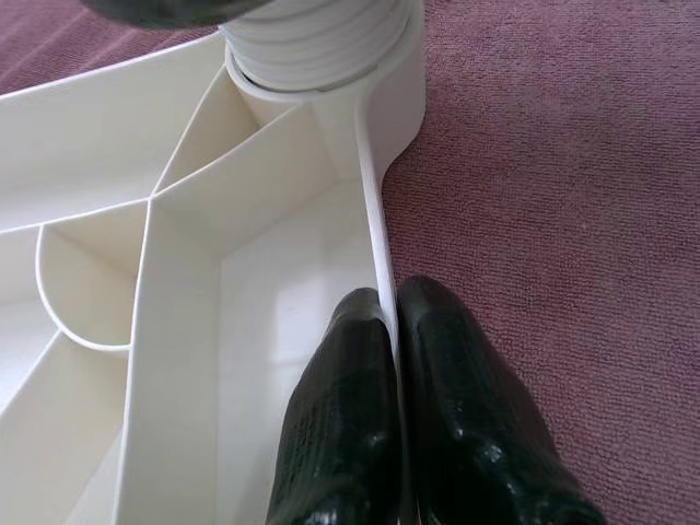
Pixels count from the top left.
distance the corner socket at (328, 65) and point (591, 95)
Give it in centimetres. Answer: 8.3
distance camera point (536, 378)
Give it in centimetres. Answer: 10.2
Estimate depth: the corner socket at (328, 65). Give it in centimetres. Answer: 10.5
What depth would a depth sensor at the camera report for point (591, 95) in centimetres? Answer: 13.4
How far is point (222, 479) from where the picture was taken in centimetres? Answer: 11.5
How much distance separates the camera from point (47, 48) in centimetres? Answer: 23.1
